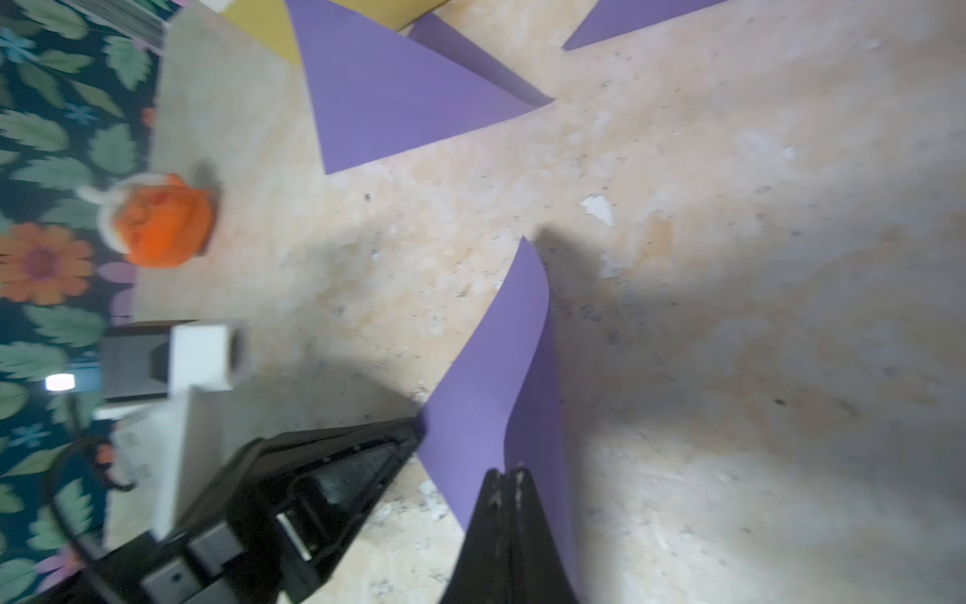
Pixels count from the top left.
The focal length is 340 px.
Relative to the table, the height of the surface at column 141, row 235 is 56 millimetres.
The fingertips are 83 millimetres off the table.
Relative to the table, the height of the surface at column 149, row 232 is 53 millimetres.
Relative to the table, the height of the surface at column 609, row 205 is 0 millimetres.
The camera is 172 millimetres above the table.
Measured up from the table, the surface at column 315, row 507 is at 57 millimetres.
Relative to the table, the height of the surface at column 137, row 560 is 107 millimetres.
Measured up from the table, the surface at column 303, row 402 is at 0 millimetres.
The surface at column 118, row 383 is 120 millimetres above the table.
